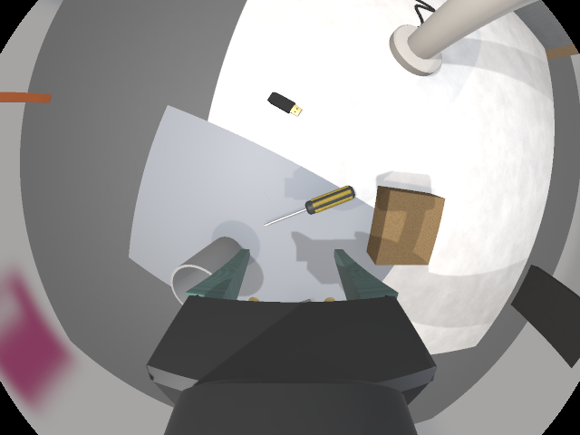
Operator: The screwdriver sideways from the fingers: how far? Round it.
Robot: 4 centimetres right
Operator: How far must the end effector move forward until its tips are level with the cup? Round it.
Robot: 4 centimetres
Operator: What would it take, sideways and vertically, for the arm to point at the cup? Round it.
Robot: 10 centimetres left, then 3 centimetres down
